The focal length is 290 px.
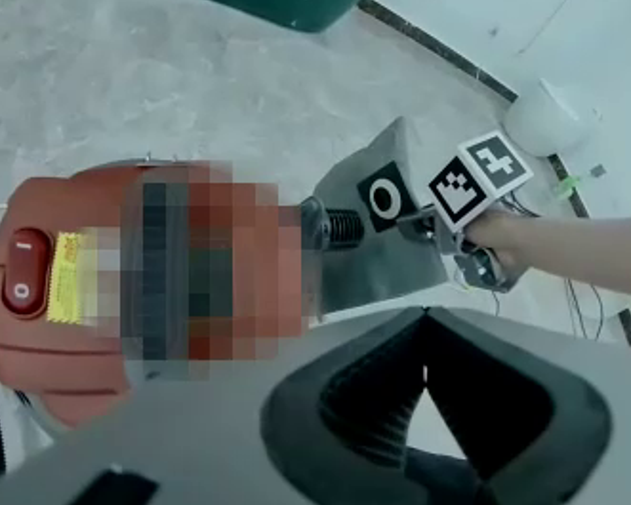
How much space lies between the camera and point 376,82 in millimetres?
1112

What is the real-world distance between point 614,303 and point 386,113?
1725 millimetres

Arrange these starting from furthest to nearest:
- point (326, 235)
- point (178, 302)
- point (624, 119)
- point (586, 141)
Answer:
1. point (586, 141)
2. point (624, 119)
3. point (326, 235)
4. point (178, 302)

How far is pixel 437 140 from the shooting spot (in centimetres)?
114.4

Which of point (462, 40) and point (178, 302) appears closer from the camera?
point (178, 302)

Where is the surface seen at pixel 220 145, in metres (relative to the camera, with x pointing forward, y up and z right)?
(0.745, 0.262, -0.259)

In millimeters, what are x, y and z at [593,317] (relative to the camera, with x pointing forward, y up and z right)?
(1165, -484, 1471)

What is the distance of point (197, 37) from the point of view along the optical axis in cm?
81.0

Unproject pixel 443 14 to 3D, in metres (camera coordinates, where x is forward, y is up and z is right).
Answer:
(1.267, 1.471, 0.705)

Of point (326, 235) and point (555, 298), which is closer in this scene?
point (326, 235)

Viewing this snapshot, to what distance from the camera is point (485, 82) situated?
169.1 centimetres

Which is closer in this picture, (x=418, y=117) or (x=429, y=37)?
(x=418, y=117)

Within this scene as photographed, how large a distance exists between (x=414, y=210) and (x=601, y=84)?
2.364 metres

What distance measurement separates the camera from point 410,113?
1138mm

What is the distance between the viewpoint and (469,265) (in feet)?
0.975

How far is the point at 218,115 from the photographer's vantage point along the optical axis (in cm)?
76.6

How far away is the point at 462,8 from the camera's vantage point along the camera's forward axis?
1.202 m

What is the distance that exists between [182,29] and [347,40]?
2.471 ft

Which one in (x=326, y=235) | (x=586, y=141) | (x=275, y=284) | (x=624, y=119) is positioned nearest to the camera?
(x=275, y=284)

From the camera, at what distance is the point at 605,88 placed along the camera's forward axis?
45.53 inches

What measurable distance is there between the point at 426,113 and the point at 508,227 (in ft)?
3.884

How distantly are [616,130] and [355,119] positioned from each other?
1.958 meters

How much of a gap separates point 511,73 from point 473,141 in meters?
2.273
